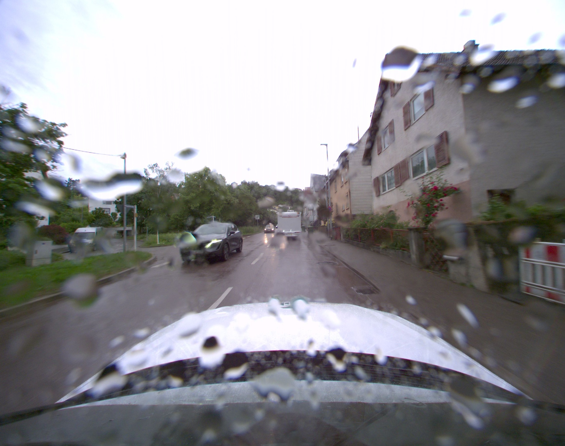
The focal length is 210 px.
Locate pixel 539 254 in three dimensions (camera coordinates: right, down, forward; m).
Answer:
(4.20, 0.55, 3.52)

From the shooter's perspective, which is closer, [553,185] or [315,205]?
[553,185]

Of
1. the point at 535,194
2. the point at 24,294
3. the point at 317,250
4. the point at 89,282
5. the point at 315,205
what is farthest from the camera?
the point at 315,205

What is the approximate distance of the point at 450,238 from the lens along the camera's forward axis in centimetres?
484

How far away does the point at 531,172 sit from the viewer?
723 centimetres

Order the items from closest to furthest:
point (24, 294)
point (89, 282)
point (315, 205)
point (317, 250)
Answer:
point (24, 294)
point (89, 282)
point (317, 250)
point (315, 205)

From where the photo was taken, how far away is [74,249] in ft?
71.7

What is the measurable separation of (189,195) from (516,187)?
39.9 meters

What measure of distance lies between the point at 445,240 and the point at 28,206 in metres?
17.2

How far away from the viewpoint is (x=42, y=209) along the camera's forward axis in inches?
422

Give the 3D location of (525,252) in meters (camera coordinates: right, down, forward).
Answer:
(4.21, 0.53, 3.72)

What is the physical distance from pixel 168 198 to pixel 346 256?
41.4 m

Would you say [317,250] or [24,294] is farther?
[317,250]

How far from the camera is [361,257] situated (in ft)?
26.7

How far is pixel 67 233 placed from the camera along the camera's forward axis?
86.9 ft

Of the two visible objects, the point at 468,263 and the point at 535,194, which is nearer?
the point at 468,263

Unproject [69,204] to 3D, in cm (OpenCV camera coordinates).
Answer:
(-1095, -84, 1067)

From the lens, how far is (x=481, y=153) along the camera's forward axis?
732cm

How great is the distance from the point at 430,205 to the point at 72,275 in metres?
10.9

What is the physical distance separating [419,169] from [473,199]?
14.1 ft

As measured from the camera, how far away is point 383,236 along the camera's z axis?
8.67 m

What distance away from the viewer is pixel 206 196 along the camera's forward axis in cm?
3850

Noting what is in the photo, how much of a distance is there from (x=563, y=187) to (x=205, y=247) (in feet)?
42.6
